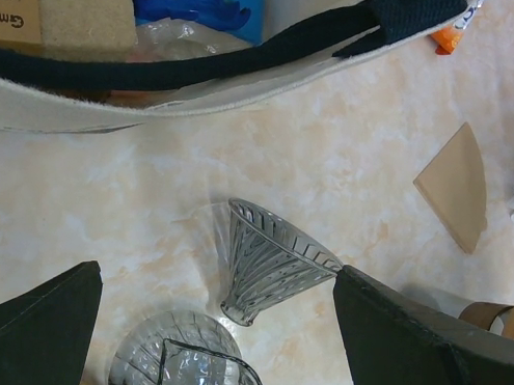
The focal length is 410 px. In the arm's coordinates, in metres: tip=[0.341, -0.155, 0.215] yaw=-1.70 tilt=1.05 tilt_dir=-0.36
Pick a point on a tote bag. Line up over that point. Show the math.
Tote bag: at (327, 23)
Spot straight below the gripper: (127, 276)
Error right in the picture ≈ 0.037 m
Error up in the picture ≈ 0.096 m
Picture right, in the arm's axes = (cos(yaw), sin(yaw)) = (cos(-1.70), sin(-1.70)) = (-0.129, -0.992)
Picture up, in the arm's axes = (-sin(yaw), cos(yaw)) = (0.992, -0.129)
Move = error right × picture right + error up × picture up = 0.037 × (-0.129, -0.992) + 0.096 × (0.992, -0.129) = (0.090, -0.049) m
Target = tip + move = (0.341, -0.155) + (0.090, -0.049) = (0.431, -0.204) m
Distance to move = √(0.090² + (-0.049)²) = 0.102 m
Already lined up (within 0.02 m)? 0.102 ≥ 0.02, so no
